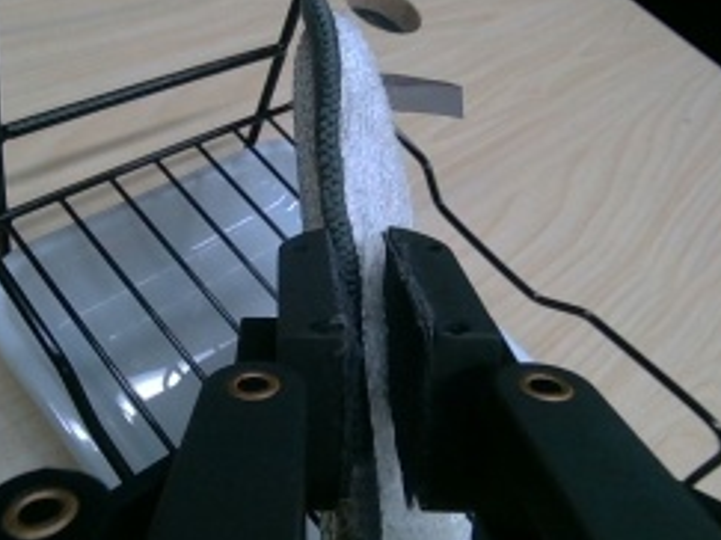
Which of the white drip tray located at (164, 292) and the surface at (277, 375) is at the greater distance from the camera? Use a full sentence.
In this photo, of the white drip tray located at (164, 292) and the surface at (277, 375), the more distant one is the white drip tray located at (164, 292).
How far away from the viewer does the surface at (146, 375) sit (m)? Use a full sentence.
From the lens, the surface at (146, 375) is about 0.198 metres away.
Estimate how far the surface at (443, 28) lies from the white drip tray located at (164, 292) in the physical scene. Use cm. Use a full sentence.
The estimated distance from the surface at (443, 28) to the white drip tray located at (164, 292) is 27.1 centimetres.
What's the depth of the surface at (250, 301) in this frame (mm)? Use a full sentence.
The estimated depth of the surface at (250, 301) from the camera is 227 millimetres.
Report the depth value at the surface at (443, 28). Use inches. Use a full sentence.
The camera is separated from the surface at (443, 28) by 15.8 inches.
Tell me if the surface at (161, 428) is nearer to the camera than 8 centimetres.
no
